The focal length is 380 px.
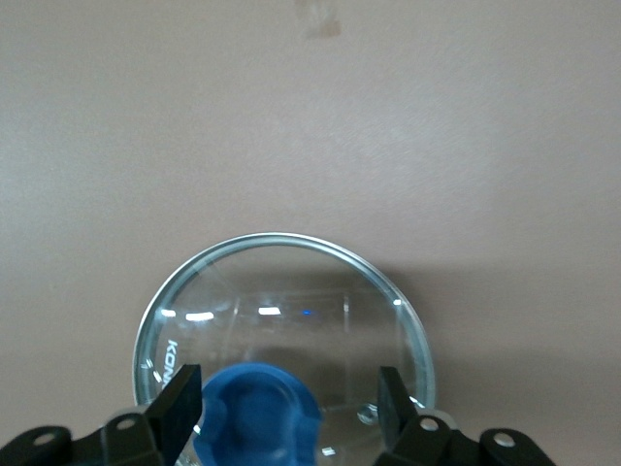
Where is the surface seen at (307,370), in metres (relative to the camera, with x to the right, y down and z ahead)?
(-0.004, 0.076, 0.215)

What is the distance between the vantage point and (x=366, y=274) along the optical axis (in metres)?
0.208

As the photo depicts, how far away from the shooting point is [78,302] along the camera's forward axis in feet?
0.758

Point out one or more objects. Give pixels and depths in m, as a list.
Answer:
- blue knob [258, 413]: 0.172 m

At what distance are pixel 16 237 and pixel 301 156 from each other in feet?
0.613

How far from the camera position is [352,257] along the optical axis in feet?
0.683

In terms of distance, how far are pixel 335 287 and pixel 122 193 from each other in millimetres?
138

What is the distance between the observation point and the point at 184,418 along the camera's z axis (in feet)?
0.447

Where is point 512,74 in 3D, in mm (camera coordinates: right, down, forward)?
(104, -85, 195)

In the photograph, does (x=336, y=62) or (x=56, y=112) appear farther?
(x=56, y=112)

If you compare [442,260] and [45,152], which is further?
[45,152]

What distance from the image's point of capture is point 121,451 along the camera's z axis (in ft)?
0.308

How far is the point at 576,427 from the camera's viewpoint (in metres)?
0.200

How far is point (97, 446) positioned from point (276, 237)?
0.422 feet

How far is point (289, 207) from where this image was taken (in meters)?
0.212

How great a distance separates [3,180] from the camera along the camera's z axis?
0.233 meters

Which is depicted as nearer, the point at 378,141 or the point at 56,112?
the point at 378,141

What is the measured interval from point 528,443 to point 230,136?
0.629 feet
